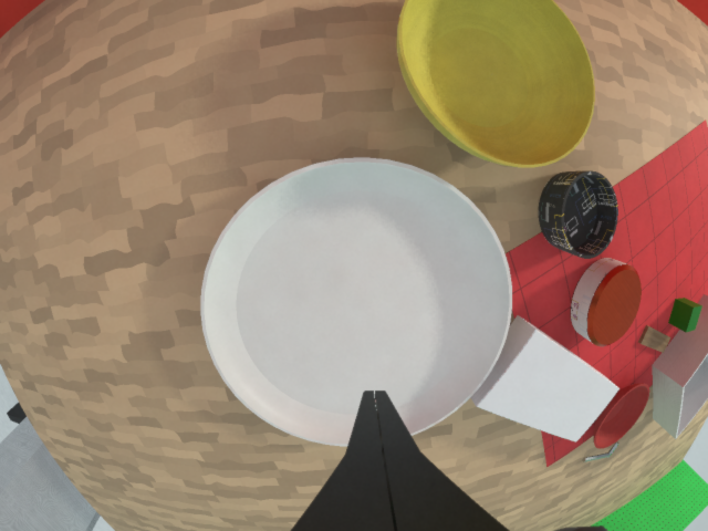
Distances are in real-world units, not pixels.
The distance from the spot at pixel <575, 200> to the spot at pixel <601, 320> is 11 cm.
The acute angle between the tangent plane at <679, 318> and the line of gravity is 0 degrees.
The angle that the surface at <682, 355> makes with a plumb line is 0 degrees.
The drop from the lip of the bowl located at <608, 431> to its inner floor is 3 cm.
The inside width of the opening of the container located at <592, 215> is 7 cm.
